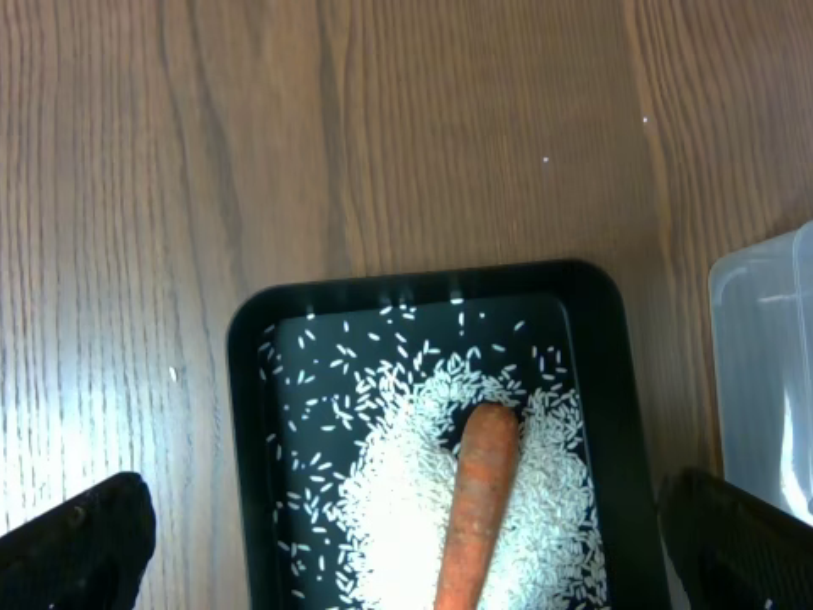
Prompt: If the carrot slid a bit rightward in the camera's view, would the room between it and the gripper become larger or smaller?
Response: larger

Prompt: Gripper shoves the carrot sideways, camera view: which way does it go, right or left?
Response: right

